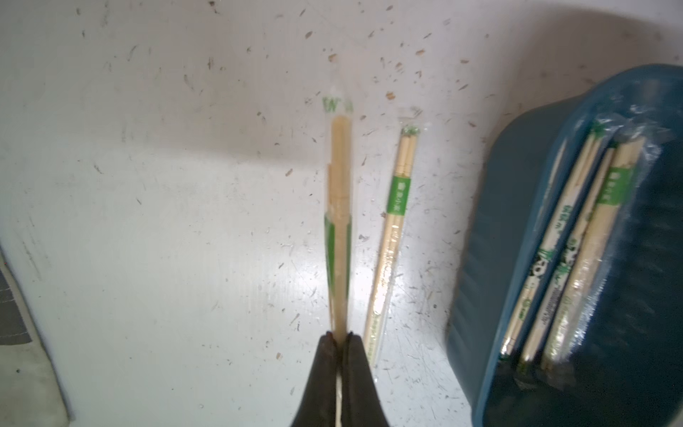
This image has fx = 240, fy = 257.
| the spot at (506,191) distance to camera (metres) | 0.152 |
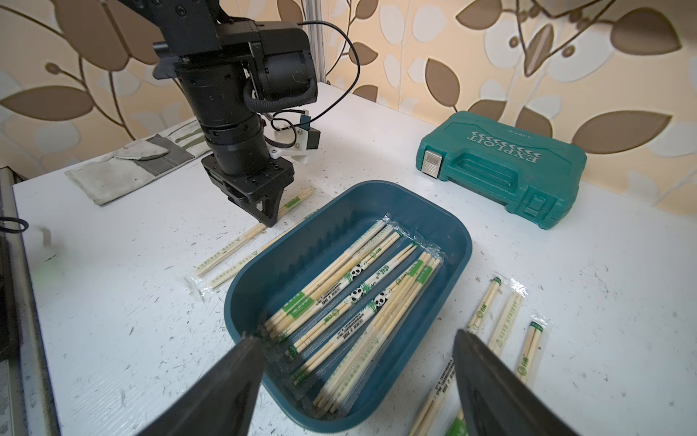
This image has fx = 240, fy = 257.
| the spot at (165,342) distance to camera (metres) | 0.255 |
